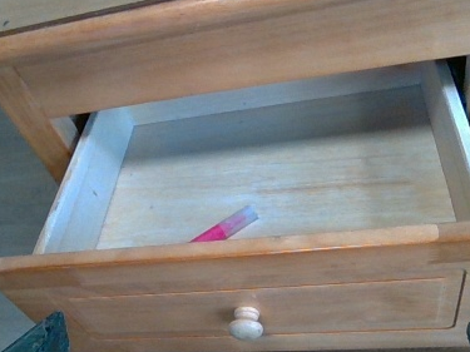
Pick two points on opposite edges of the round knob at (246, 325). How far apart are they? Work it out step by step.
Physical span ≈ 2.2 cm
Opposite edges: (246, 307), (246, 340)
Span in the image = 340 − 307 = 33 px
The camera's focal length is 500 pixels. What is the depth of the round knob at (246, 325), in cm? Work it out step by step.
Depth = focal length × physical span / span in the image = 500 × 2.2 / 33 = 33.3 cm
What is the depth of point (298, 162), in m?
0.499
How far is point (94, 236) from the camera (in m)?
0.485
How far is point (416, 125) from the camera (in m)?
0.483
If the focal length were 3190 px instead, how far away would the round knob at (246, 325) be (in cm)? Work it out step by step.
Depth = focal length × physical span / span in the image = 3190 × 2.2 / 33 = 212.7 cm
